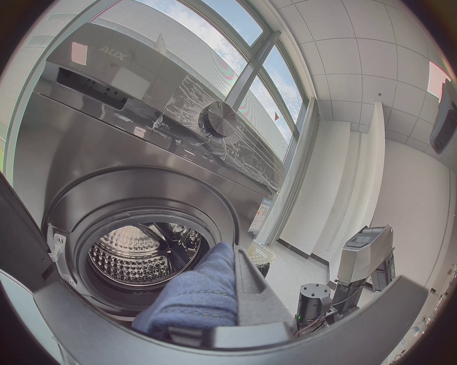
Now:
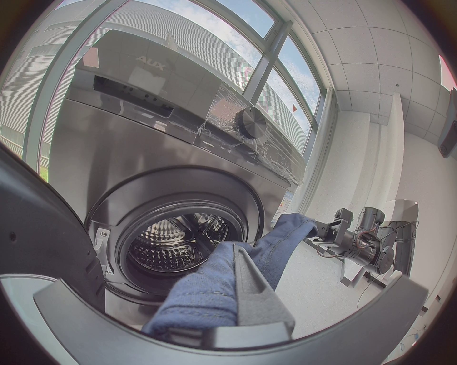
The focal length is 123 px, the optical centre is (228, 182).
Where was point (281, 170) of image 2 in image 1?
[256, 175]
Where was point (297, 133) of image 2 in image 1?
[278, 142]
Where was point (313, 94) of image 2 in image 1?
[296, 105]
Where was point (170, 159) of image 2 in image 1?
[122, 158]
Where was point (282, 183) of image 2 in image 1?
[258, 189]
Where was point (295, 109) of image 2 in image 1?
[277, 117]
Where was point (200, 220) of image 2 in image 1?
[175, 229]
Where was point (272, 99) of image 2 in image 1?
[254, 108]
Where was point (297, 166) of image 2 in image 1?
[275, 171]
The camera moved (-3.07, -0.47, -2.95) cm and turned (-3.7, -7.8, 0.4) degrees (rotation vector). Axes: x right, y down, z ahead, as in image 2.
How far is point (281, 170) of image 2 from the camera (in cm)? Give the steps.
In image 1: (256, 175)
Lens distortion: small
Corrected for the turn = (256, 175) rotated by (3.7, 7.8, -0.4) degrees = (274, 166)
Shift in x = 274 - 281 = -7 px, too small to triangulate
Depth ~ 29.4 cm
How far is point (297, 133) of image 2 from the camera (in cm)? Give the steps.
In image 1: (278, 142)
Lens distortion: too large to triangulate
Depth ~ 161.2 cm
